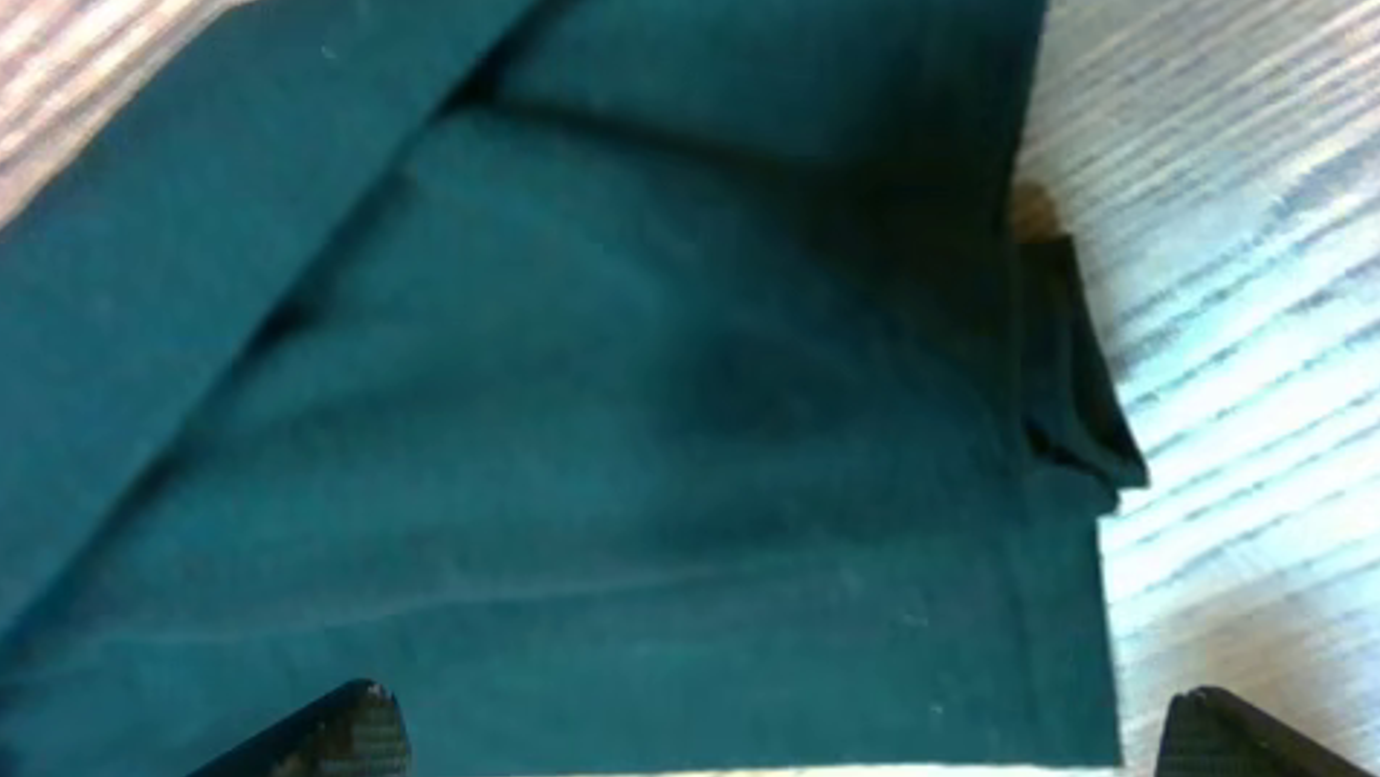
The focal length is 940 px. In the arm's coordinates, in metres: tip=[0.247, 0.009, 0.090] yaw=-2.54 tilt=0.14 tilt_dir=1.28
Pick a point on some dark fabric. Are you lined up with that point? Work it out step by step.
Dark fabric: pixel (508, 375)
Going straight down, the gripper lands at: (836, 335)
Gap right in the image: about -0.067 m
Gap up in the image: about -0.016 m
Image right, in the arm's axes = (cos(yaw), sin(yaw)) = (cos(-2.54), sin(-2.54)) = (-0.824, -0.566)
Image up, in the arm's axes = (-sin(yaw), cos(yaw)) = (0.566, -0.824)
Move = gap right * image right + gap up * image up = -0.067 * (-0.824, -0.566) + (-0.016) * (0.566, -0.824) = (0.046, 0.051) m
Goal = tip + move = (0.247, 0.009) + (0.046, 0.051) = (0.293, 0.060) m
Distance to move = sqrt(0.046^2 + 0.051^2) = 0.069 m
Lined up (within 0.02 m)? 0.069 >= 0.02, so no
